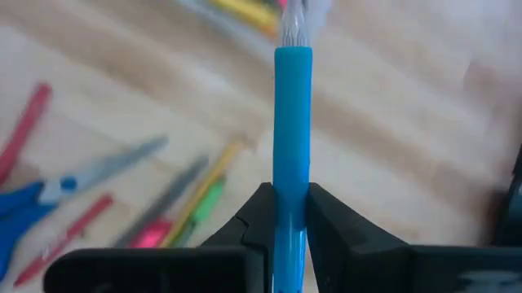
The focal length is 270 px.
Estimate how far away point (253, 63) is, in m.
0.248
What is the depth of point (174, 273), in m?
0.036
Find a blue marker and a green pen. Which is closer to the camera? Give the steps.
Blue marker: at (292, 56), depth ≈ 9.0 cm
Green pen: at (201, 212), depth ≈ 22.4 cm
Compare the depths: 9.0 < 22.4
Answer: blue marker
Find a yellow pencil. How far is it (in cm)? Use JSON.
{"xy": [234, 146], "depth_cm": 24.0}
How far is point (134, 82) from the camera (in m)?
0.223
